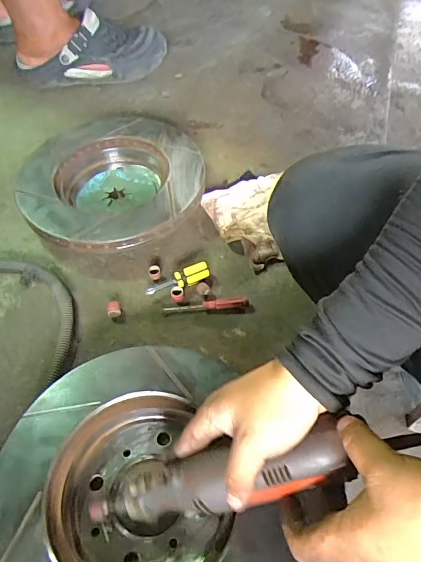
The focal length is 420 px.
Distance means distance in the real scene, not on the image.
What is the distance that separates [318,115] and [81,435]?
0.634 meters

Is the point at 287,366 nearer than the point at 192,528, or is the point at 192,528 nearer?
the point at 287,366

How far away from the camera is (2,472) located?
1.162 feet

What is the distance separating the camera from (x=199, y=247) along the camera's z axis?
0.558m

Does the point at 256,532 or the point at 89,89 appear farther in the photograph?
the point at 89,89

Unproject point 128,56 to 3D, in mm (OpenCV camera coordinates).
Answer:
(-151, -415, 773)

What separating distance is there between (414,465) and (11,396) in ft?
1.259

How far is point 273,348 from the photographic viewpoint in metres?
0.474

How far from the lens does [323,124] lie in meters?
0.709

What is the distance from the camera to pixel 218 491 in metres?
0.301

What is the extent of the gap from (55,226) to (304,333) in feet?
1.225

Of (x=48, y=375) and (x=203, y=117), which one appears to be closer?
(x=48, y=375)

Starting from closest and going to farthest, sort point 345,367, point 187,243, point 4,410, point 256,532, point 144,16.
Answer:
1. point 345,367
2. point 256,532
3. point 4,410
4. point 187,243
5. point 144,16

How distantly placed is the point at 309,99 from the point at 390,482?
0.704 metres

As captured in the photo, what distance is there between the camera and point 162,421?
0.415 m

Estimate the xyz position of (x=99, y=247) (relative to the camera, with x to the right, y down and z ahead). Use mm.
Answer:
(-137, -42, 519)

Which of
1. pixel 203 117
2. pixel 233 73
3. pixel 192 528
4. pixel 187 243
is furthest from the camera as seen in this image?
pixel 233 73

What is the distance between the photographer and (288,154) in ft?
2.182

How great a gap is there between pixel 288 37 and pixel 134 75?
14.00 inches

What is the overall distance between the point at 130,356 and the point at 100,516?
13.9cm

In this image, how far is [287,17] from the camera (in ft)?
3.097

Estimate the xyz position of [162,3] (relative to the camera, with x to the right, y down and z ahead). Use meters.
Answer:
(-0.119, -0.682, 1.028)

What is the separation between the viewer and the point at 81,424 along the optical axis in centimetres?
37.8
